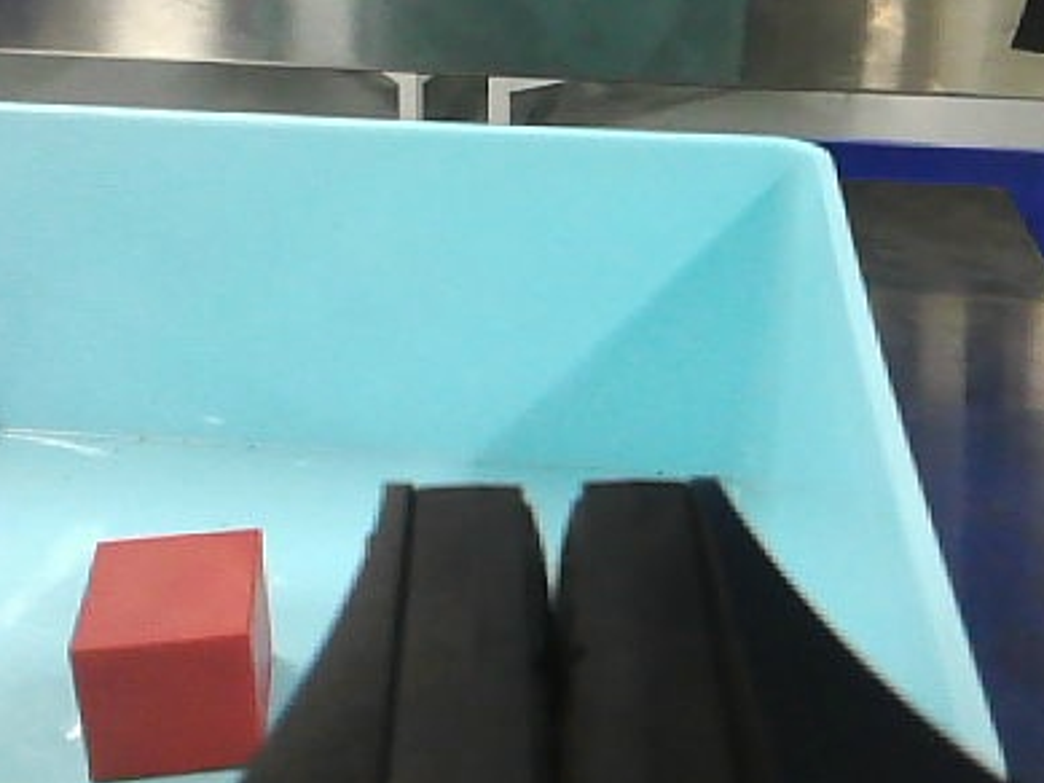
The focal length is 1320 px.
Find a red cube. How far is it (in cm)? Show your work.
Pixel: (173, 652)
Edge pixels: (162, 537), (180, 773)
Apparent size = √((180 − 162)² + (773 − 537)²) = 237 px
Actual size ≈ 4.6 cm
Depth = focal length × actual size / apparent size = 1320 × 4.6 / 237 = 25.6 cm
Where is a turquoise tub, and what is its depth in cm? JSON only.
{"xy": [495, 309], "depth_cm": 36.0}
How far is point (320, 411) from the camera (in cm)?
37.5
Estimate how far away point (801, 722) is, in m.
0.08
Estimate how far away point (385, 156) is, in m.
0.35
